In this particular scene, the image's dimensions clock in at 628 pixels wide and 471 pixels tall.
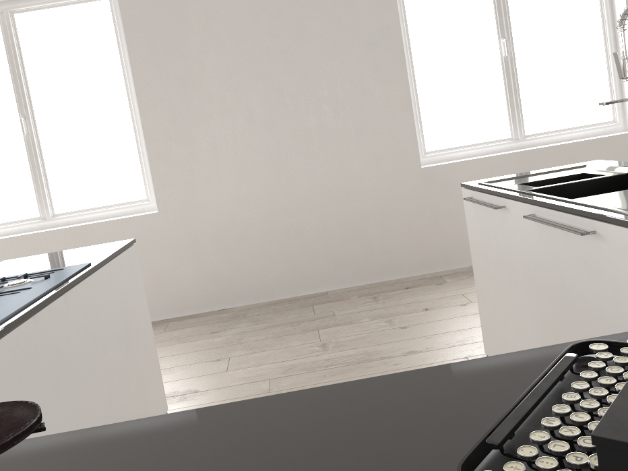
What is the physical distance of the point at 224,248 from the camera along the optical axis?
15.1ft

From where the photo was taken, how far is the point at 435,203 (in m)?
4.64

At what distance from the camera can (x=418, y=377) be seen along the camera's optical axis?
0.74 m

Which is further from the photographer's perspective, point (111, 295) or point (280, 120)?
point (280, 120)

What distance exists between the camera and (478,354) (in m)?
3.03

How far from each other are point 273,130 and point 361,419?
3.96 m

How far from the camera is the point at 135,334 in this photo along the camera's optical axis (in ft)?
7.83

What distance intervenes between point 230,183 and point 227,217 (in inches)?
10.5

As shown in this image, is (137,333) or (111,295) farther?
(137,333)

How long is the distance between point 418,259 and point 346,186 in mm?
809

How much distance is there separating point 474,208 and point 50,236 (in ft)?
10.9

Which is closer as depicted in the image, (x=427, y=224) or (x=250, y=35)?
(x=250, y=35)

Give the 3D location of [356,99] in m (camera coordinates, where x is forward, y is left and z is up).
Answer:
(4.48, -0.33, 1.04)

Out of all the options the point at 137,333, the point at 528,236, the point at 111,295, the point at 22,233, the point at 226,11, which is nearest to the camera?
the point at 528,236

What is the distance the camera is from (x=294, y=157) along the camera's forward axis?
4.52 metres

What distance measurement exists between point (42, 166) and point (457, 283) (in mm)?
3281

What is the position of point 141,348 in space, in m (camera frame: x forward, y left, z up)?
(2.44, 0.70, -0.46)

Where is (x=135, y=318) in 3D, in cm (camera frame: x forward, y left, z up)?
(242, 72, -33)

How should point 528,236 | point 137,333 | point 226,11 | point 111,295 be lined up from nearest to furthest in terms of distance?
point 528,236 < point 111,295 < point 137,333 < point 226,11

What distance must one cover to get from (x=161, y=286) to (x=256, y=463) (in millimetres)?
4162

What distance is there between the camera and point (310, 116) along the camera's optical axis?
14.7ft

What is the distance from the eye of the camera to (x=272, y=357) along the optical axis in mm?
3441

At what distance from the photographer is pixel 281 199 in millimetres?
4567
